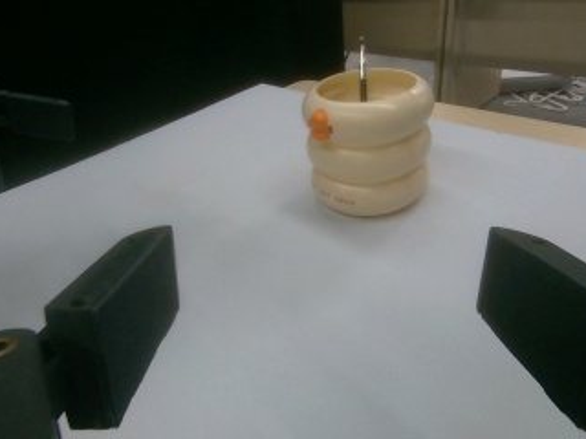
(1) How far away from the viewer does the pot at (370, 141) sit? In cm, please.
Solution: 29.1 centimeters
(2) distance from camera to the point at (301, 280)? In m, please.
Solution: 0.291 meters
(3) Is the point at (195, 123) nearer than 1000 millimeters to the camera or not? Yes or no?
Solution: yes
